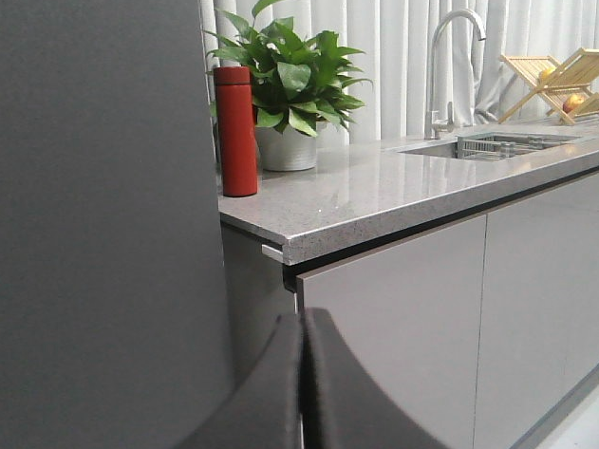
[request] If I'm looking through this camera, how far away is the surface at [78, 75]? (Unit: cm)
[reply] Approx. 45.6 cm
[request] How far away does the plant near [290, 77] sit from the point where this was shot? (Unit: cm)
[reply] Approx. 102.3 cm
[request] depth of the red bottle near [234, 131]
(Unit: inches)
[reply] Approx. 34.7 in
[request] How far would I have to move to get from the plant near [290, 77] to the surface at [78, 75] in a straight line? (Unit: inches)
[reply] Approx. 24.7 in
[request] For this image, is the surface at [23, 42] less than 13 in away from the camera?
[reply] No
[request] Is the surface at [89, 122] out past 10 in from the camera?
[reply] Yes
